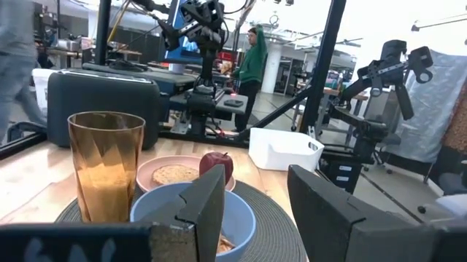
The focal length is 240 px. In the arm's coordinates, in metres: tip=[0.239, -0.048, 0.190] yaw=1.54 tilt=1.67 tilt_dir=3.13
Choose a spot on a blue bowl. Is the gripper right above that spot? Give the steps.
Blue bowl: at (238, 221)
Spot straight below the gripper: below the picture
Error right in the picture ≈ 0.022 m
Error up in the picture ≈ 0.186 m
Picture right, in the arm's axes = (cos(yaw), sin(yaw)) = (cos(1.54), sin(1.54)) = (0.031, 1.000)
Picture up, in the arm's axes = (-sin(yaw), cos(yaw)) = (-1.000, 0.031)
Move = error right × picture right + error up × picture up = 0.022 × (0.031, 1.000) + 0.186 × (-1.000, 0.031) = (-0.185, 0.028) m
New position = tip + move = (0.239, -0.048) + (-0.185, 0.028) = (0.054, -0.020) m
Distance to move = √((-0.185)² + 0.028²) = 0.187 m
Lined up (within 0.02 m)? 0.187 ≥ 0.02, so no
